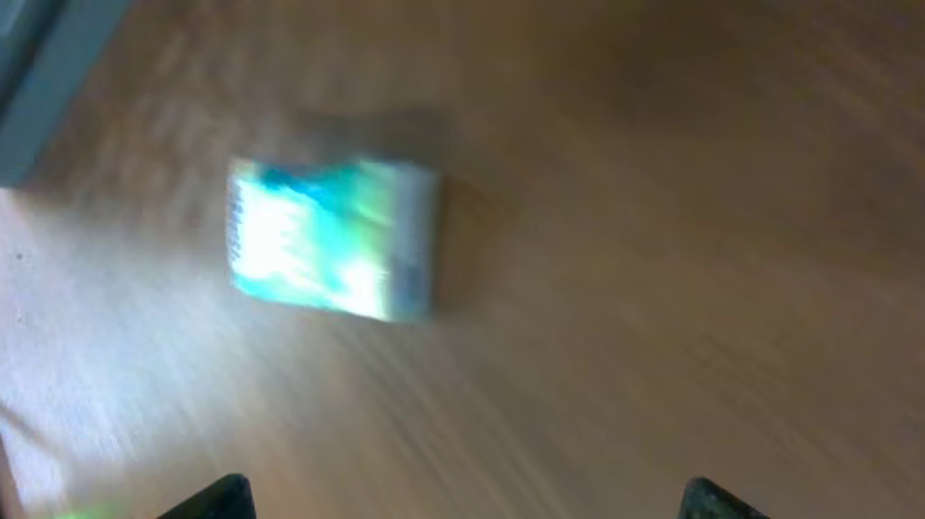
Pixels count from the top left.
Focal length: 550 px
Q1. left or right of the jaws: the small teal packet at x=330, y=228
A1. Left

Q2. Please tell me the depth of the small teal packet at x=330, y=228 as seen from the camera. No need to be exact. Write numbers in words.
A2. Seven inches

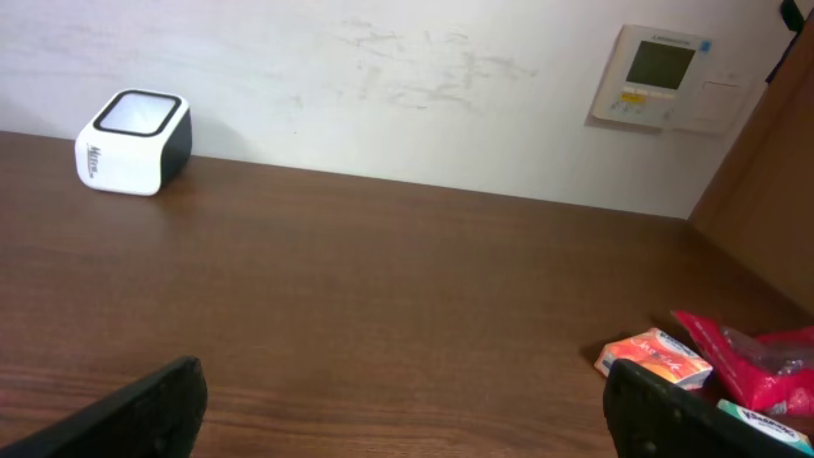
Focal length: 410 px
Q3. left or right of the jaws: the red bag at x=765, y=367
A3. Right

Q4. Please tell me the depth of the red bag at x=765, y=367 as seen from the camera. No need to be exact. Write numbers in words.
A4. Thirteen inches

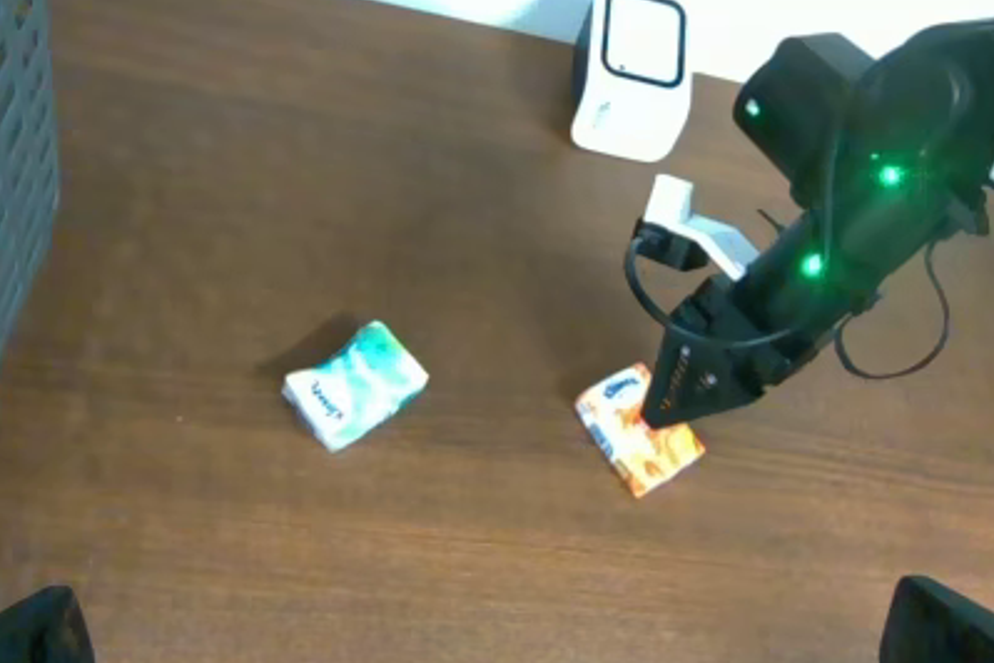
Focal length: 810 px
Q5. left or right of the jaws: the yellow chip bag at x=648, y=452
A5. Right

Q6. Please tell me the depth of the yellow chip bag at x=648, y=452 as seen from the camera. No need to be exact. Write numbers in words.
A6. Twenty-one inches

